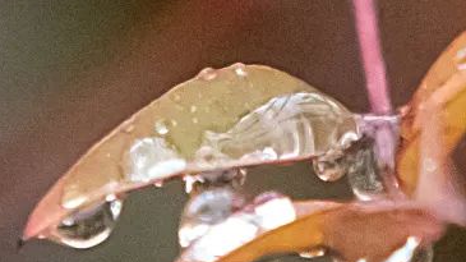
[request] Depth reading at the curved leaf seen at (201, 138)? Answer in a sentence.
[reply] Looking through the camera, the curved leaf seen at (201, 138) is about 8.3 centimetres away.
